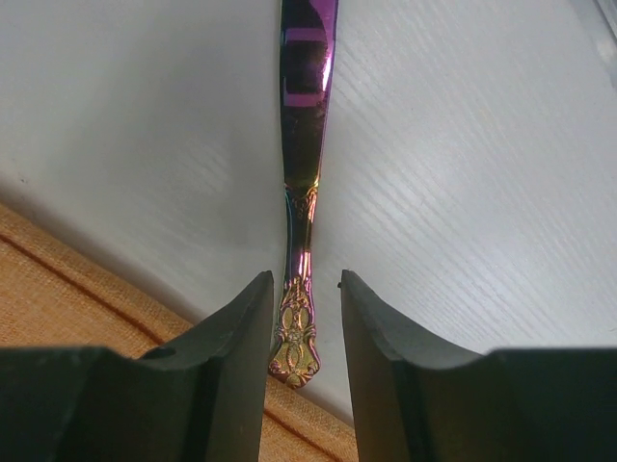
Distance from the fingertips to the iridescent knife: 10.0 cm.
